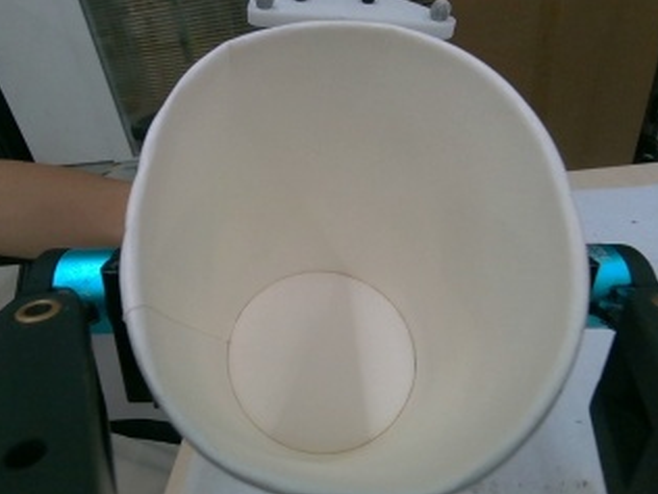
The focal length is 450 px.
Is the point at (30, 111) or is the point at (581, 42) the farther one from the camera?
The point at (30, 111)

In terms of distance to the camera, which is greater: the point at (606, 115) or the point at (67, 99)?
The point at (67, 99)

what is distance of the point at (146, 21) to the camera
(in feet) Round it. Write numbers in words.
Seven feet

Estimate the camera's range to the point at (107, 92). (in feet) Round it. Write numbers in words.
Eight feet

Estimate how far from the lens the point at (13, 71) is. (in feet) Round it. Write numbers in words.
Seven feet

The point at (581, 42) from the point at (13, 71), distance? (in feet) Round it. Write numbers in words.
Nine feet

